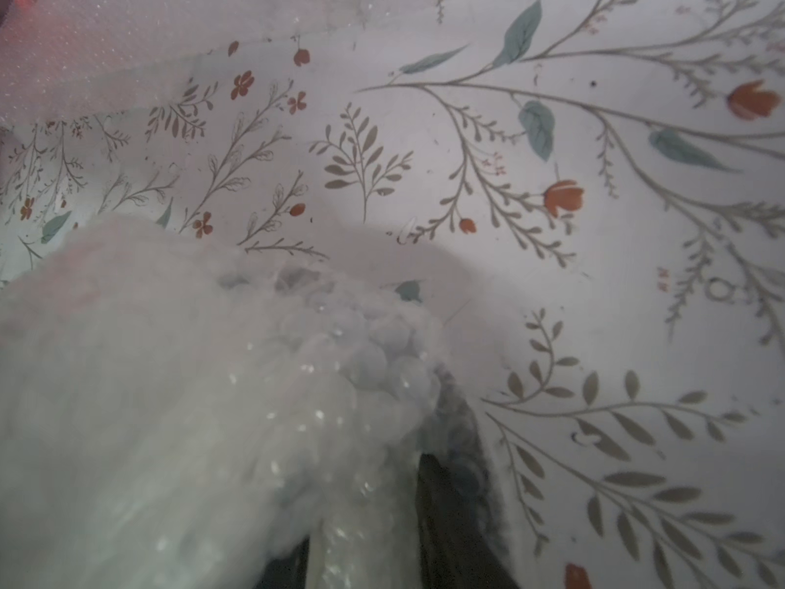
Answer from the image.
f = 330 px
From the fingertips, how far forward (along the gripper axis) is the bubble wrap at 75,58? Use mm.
247

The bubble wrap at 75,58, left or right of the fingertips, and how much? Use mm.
234 left

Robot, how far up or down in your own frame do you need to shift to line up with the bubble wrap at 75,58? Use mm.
125 up

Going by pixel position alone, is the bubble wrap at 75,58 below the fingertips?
no

